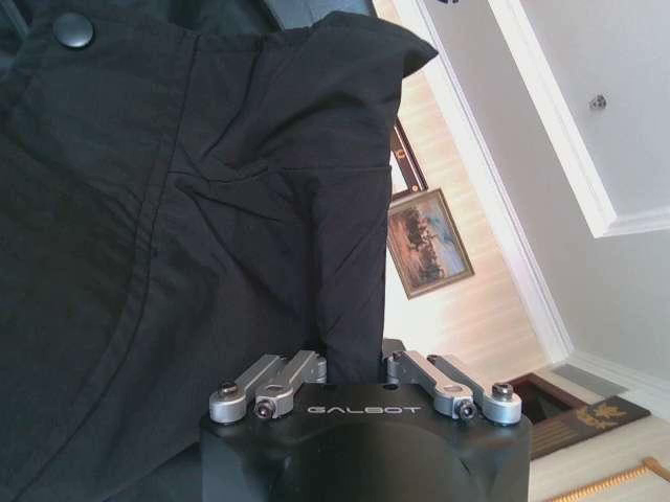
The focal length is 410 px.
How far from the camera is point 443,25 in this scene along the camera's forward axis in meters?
3.425

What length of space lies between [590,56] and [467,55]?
1201mm

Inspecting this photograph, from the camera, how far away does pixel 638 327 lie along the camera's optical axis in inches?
99.30

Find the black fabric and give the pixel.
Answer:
(158, 241)

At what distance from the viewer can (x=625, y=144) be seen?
7.211 ft

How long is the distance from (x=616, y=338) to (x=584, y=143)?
1357 millimetres

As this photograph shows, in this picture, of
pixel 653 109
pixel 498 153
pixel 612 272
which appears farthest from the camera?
pixel 498 153

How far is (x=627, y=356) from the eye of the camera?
9.035 ft

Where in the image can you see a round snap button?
(73, 29)

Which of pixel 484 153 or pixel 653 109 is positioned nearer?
pixel 653 109

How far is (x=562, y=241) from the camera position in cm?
297.4

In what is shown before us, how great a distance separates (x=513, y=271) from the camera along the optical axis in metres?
3.565

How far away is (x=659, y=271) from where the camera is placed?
2.164m

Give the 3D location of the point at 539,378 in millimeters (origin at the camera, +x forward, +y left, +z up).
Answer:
(3336, -1723, -1021)

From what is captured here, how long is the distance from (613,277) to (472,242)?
3.925 ft

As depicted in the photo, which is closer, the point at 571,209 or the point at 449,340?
the point at 571,209

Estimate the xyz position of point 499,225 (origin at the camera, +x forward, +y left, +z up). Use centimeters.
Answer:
(358.6, -149.4, 25.2)

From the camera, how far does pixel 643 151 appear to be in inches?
82.89

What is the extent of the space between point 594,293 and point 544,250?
21.83 inches
